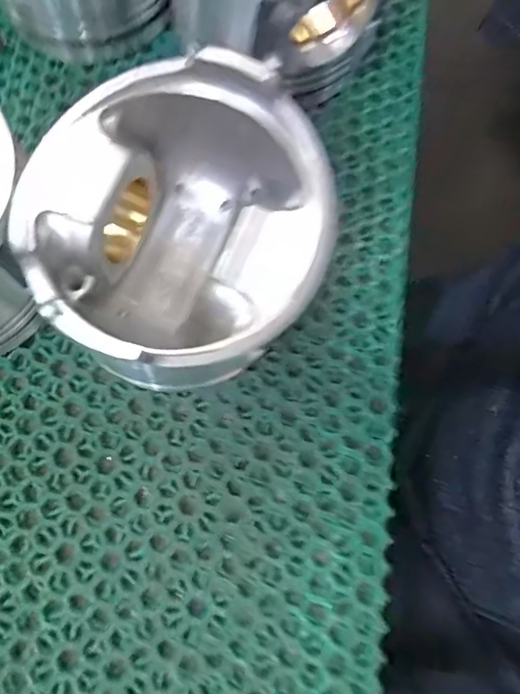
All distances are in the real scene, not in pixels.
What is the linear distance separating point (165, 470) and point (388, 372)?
0.12 meters

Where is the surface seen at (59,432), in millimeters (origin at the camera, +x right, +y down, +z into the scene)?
(-99, 41, 236)

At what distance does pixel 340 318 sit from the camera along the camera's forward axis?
0.872 ft

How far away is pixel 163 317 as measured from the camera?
0.22 m

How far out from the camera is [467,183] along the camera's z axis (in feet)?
3.60

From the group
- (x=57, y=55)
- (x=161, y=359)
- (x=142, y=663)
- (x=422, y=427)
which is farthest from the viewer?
(x=422, y=427)

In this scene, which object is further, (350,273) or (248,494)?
(350,273)

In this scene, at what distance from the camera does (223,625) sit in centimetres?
23.1

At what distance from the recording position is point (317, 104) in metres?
0.28

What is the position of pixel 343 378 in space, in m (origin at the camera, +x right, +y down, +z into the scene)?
(0.039, 0.015, 0.260)

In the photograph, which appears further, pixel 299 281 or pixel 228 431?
pixel 228 431

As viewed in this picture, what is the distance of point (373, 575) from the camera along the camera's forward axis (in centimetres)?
24.3

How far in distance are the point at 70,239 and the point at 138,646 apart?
178 mm

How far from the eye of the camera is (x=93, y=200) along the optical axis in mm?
175

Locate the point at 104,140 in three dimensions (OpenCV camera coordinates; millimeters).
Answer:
(-58, -77, 175)

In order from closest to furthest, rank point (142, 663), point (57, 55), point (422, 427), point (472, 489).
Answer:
1. point (142, 663)
2. point (57, 55)
3. point (472, 489)
4. point (422, 427)

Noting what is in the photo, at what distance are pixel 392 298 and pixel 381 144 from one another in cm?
8.9

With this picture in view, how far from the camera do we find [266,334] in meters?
0.17

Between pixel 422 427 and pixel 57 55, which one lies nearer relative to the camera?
pixel 57 55

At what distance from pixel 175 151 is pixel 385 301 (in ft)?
0.43

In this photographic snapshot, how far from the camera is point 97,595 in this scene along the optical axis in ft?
0.74

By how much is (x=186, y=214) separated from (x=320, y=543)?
164 millimetres

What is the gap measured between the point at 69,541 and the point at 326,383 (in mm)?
143
